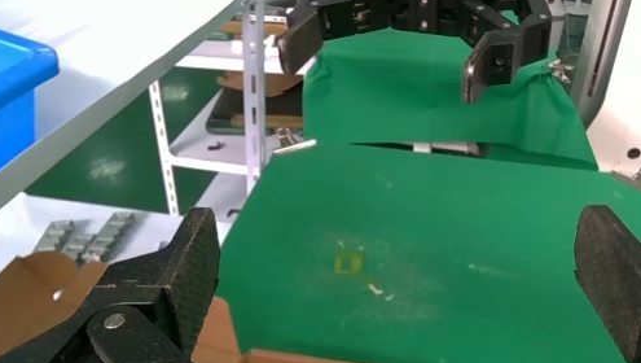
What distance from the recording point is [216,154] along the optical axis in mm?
1705

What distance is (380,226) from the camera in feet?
2.420

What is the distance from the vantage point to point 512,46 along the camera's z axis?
0.274 metres

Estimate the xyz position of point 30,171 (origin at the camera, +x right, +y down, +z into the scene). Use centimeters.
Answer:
(-18.3, -0.6, 36.8)

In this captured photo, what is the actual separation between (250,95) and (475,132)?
0.730 meters

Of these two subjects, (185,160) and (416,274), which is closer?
(416,274)

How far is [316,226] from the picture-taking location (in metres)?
0.737

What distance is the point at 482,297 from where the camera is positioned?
0.629m

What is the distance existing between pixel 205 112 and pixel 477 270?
1.405 metres

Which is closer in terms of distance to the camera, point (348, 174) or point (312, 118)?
point (348, 174)

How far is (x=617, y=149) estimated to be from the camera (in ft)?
6.086

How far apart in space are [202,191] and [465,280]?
150.8 centimetres

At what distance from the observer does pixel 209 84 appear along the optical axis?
9.120 ft

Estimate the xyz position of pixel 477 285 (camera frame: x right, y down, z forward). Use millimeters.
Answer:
(183, 122, 645)

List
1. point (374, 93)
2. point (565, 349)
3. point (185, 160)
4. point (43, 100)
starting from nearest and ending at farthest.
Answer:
point (43, 100) → point (565, 349) → point (374, 93) → point (185, 160)

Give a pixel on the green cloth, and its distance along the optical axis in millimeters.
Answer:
(429, 245), 704 millimeters

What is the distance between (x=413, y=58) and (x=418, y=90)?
80 mm

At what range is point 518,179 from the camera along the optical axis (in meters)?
0.829
